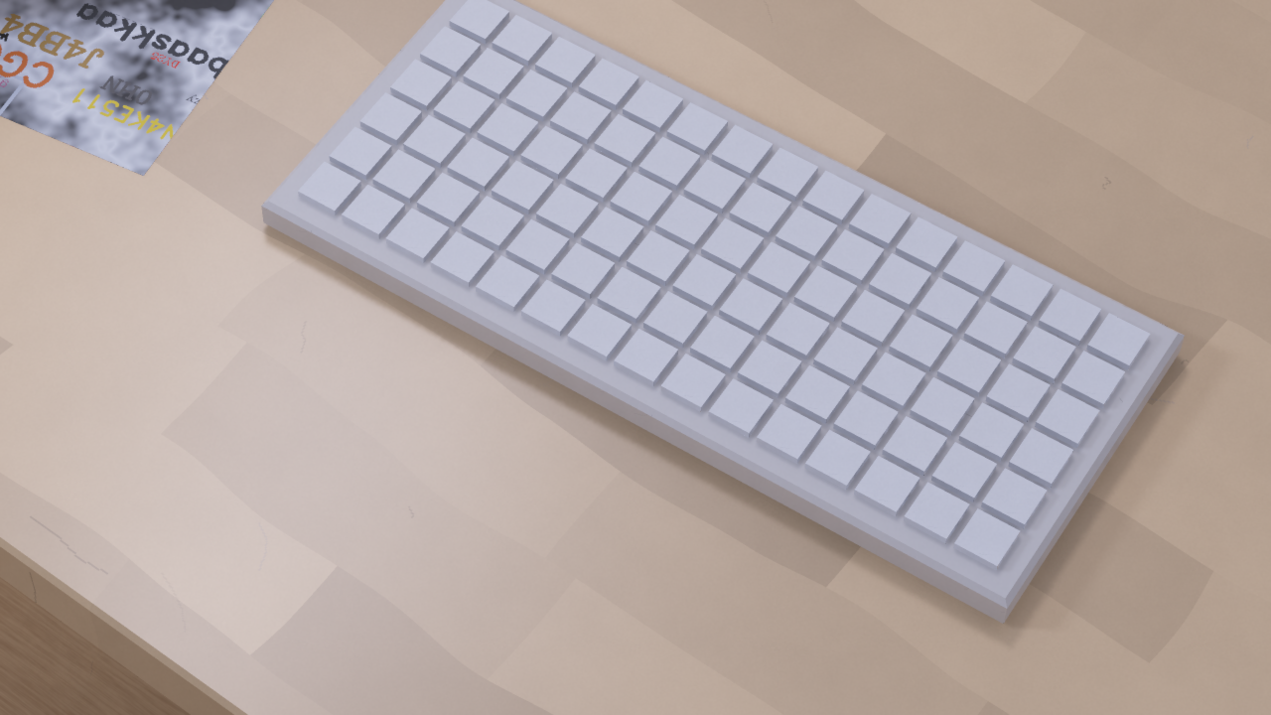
**What depth does the camera see the spot at pixel (477, 502) at? Reply in plain English.**
Around 101.6 centimeters.

**What depth does the camera see the keyboard at (732, 293) at? Reply in plain English.**
Around 104.6 centimeters.

**What depth does the camera see the spot at pixel (958, 579) at? Reply in plain English.**
Around 98.8 centimeters.

**What depth does the camera see the spot at pixel (782, 280) at? Reply in plain English.**
Around 105.0 centimeters.

**What depth does the camera see the spot at pixel (819, 472) at? Reply in plain English.**
Around 100.6 centimeters.

**What depth does the camera see the spot at pixel (843, 286) at? Reply in plain English.**
Around 104.9 centimeters.

**Estimate the true distance between the keyboard at (732, 293) and the spot at pixel (819, 472). Reply in plain English.**
Around 7.8 centimeters.

